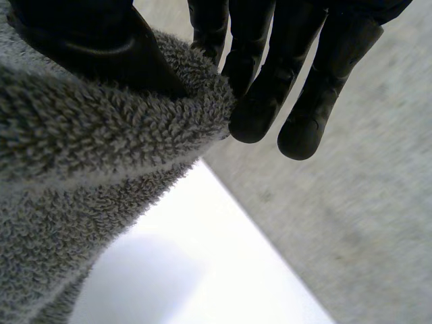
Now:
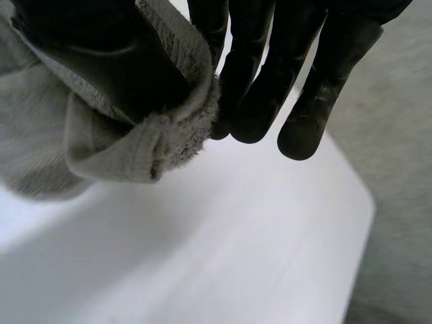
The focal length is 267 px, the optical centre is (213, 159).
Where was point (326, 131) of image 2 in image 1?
[304, 286]
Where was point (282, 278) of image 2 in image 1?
out of view
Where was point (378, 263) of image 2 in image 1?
out of view
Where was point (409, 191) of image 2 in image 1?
out of view
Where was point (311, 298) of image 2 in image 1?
out of view
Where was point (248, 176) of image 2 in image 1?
out of view
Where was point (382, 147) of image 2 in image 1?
[371, 307]
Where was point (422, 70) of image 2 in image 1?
[392, 223]
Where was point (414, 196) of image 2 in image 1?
out of view
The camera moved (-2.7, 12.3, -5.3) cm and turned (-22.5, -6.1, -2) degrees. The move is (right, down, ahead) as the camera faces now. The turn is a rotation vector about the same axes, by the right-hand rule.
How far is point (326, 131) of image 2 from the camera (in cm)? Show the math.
In image 1: (304, 286)
Lens distortion: small
With the camera's turn undone = (304, 286) rotated by (22.5, 6.1, 2) degrees = (324, 178)
Parallax in y = 178 - 131 = 47 px
Pixels from centre = 178 - 159 = 19 px
Depth = (focal length * move down - pixels from centre * move ahead) / parallax = (267 * 12.3 - 19 * (-5.3)) / 47 = (3284.1 - (-100.7)) / 47 = 3384.8 / 47 = 72.0 cm
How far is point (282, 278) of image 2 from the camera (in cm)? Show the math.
In image 1: out of view, so can't triangulate
Estimated depth ≈ 41.5 cm
